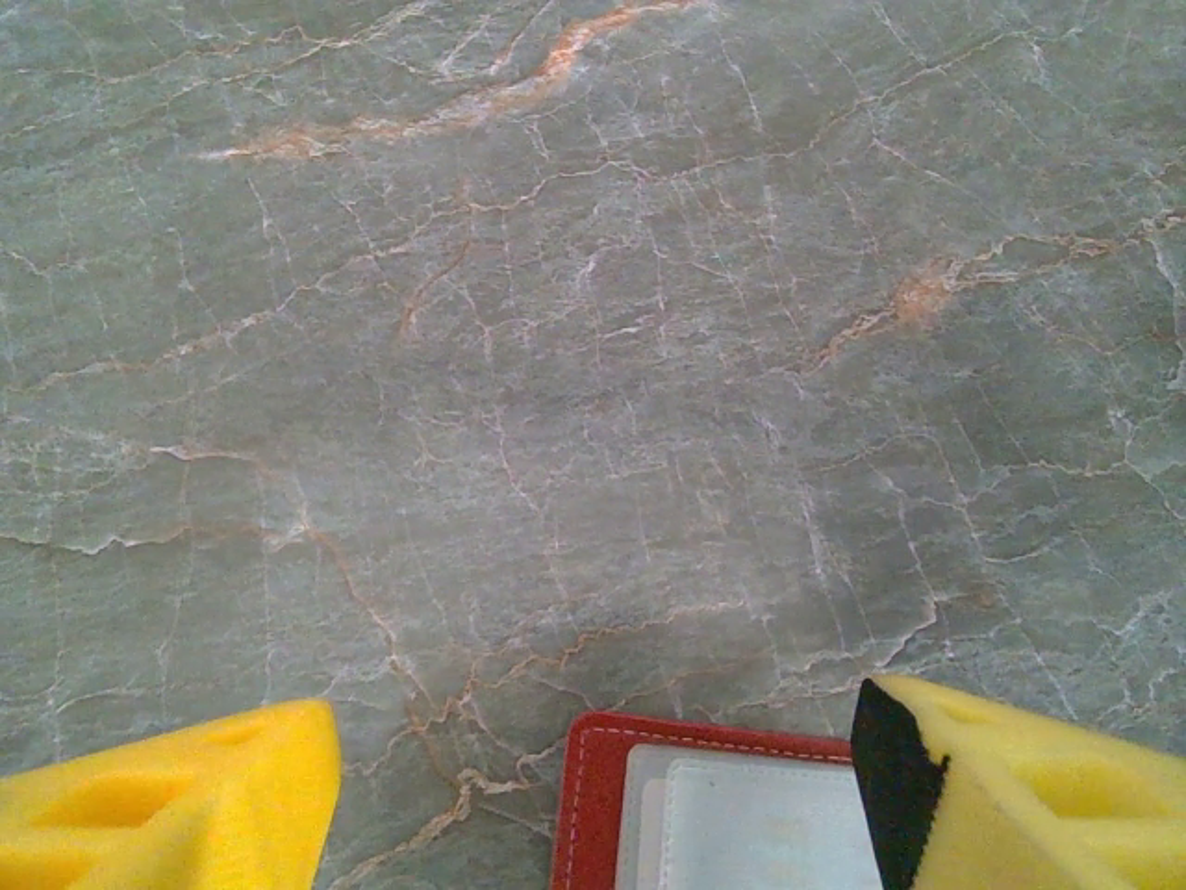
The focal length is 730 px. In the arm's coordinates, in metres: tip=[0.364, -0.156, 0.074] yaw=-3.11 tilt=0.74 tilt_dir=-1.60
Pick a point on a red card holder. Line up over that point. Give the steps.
Red card holder: at (603, 737)
Where the gripper would land: (582, 694)
Error right in the picture ≈ 0.004 m
Error up in the picture ≈ -0.008 m
Picture right, in the arm's axes = (cos(yaw), sin(yaw)) = (cos(-3.11), sin(-3.11)) = (-1.000, -0.032)
Picture up, in the arm's axes = (-sin(yaw), cos(yaw)) = (0.032, -1.000)
Move = error right * picture right + error up * picture up = 0.004 * (-1.000, -0.032) + (-0.008) * (0.032, -1.000) = (-0.004, 0.008) m
Target = tip + move = (0.364, -0.156) + (-0.004, 0.008) = (0.360, -0.148) m
Length of the move = sqrt((-0.004)^2 + 0.008^2) = 0.009 m
Lined up already (within 0.02 m)? 0.009 < 0.02, so yes
